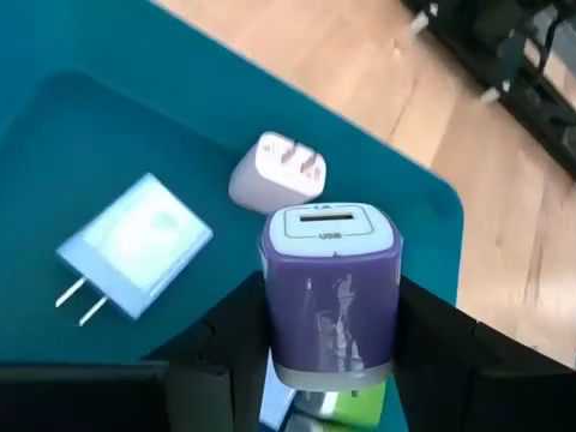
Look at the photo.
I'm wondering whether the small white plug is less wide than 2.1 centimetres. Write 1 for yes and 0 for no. 0
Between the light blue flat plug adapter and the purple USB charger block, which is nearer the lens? purple USB charger block
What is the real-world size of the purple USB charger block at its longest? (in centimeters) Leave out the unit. 4.3
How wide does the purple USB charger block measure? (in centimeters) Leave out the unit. 2.8
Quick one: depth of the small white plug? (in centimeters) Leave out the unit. 20.5
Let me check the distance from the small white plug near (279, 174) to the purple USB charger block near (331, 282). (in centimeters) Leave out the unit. 13.2
